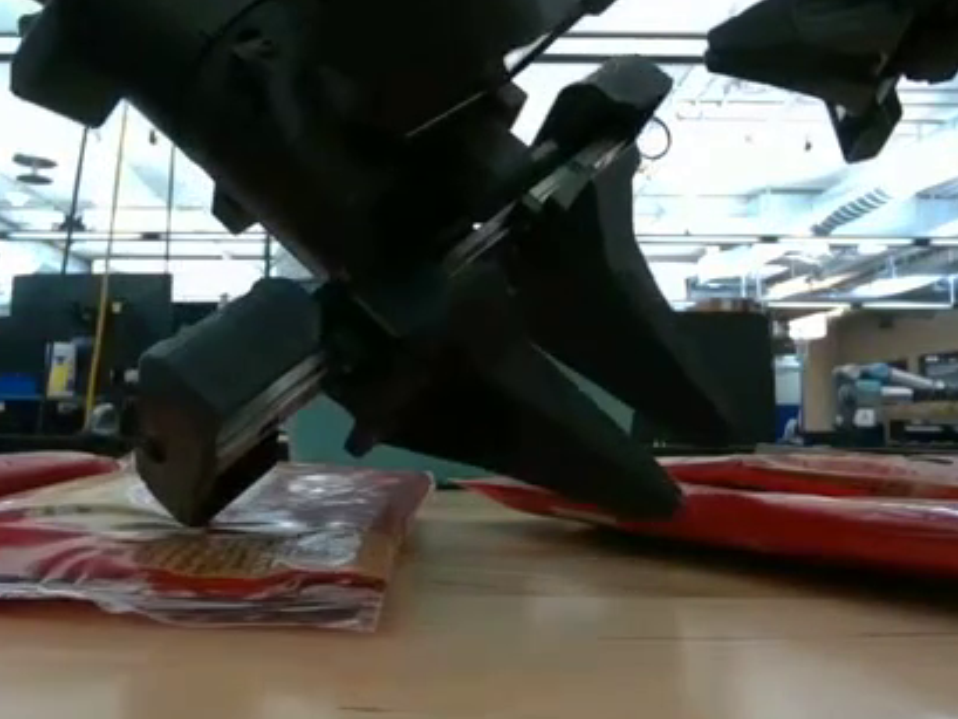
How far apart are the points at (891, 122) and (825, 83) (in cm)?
5.8
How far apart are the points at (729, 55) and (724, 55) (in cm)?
0.2
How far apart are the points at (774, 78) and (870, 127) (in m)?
0.07
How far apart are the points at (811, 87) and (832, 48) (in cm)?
3.0
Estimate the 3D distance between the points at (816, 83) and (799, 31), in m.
0.04
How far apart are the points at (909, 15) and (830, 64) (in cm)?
5.1
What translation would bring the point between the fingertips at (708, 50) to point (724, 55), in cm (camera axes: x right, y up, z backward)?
0.9, -0.1, -0.3
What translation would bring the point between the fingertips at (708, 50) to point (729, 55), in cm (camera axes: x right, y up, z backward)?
1.1, -0.1, -0.3
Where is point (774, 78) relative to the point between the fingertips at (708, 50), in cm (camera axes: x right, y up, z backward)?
3.0, -1.3, 0.1
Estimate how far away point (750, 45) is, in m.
0.34
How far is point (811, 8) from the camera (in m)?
0.33
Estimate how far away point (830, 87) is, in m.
0.35
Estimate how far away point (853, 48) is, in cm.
32.6
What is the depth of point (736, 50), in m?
0.35
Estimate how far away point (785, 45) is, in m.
0.34
